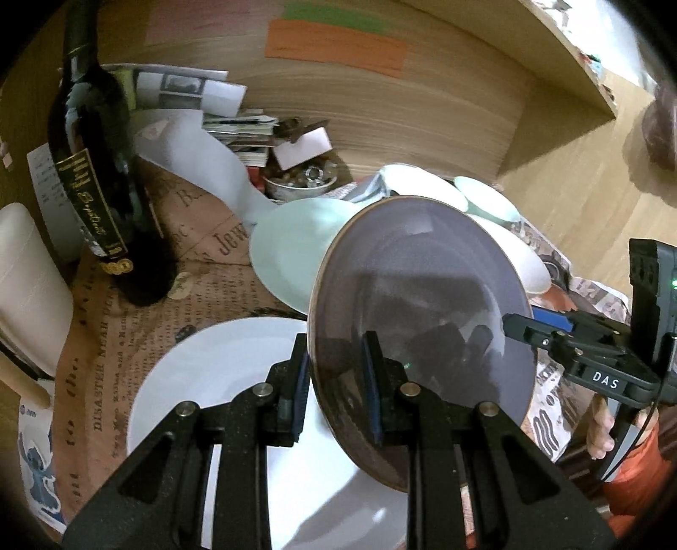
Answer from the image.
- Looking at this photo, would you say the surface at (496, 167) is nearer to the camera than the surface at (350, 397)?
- no
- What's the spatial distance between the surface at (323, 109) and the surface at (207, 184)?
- About 8.8 in.
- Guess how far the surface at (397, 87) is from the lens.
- Approximately 12.8 in.
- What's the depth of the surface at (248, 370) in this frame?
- 6.7 in.
